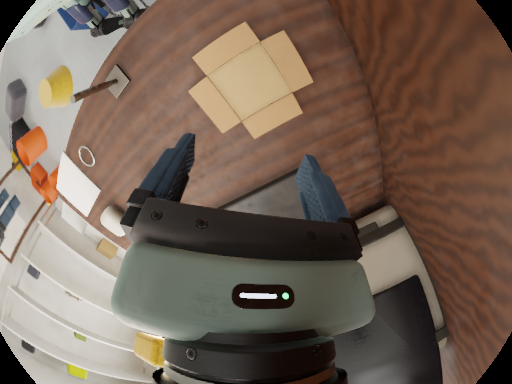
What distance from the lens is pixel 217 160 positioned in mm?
413

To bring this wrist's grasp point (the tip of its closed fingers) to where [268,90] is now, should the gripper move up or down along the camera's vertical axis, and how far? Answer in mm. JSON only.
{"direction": "up", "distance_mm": 167}

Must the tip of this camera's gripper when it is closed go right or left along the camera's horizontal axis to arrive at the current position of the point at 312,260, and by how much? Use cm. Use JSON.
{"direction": "right", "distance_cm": 2.8}

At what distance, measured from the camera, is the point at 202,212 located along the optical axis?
65 mm

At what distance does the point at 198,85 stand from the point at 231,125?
0.362 ft

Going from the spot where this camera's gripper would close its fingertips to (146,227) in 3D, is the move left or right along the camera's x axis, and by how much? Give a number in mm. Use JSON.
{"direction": "left", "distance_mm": 33}

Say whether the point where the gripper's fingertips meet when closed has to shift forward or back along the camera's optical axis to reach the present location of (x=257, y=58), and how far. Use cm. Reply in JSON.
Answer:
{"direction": "forward", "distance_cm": 10.9}

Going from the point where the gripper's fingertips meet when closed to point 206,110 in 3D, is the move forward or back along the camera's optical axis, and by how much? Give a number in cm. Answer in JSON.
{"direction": "forward", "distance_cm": 17.3}

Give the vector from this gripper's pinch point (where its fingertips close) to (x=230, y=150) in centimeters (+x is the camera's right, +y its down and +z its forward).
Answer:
(-5.3, -6.5, 24.6)

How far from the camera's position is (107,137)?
0.338 metres

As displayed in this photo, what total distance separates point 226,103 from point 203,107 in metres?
0.048

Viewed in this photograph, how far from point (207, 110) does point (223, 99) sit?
0.133 ft

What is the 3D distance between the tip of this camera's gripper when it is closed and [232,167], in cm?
28.4

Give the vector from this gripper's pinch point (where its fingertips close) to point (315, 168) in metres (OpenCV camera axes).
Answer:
(0.053, 0.012, -0.018)

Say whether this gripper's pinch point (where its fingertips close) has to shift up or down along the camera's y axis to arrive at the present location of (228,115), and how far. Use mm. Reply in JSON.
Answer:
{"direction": "up", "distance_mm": 126}

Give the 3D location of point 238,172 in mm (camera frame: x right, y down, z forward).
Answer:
(-44, -49, 439)

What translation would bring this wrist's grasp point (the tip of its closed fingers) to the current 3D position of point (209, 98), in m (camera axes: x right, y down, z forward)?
(-0.086, -0.154, 0.156)

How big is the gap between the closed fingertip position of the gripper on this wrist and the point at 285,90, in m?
0.236

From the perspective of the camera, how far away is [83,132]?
312mm

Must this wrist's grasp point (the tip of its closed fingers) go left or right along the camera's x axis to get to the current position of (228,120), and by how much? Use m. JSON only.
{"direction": "left", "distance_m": 0.051}
